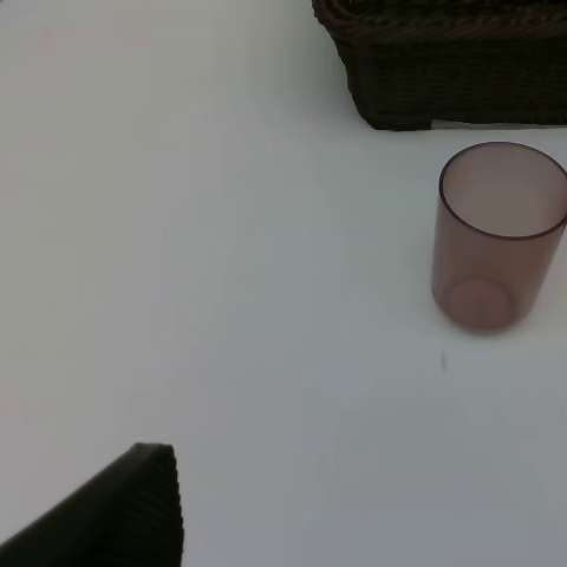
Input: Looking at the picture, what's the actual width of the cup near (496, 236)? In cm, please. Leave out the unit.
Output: 6.6
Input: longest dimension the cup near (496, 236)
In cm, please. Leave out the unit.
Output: 11.0
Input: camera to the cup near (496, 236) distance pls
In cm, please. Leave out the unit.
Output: 35.3
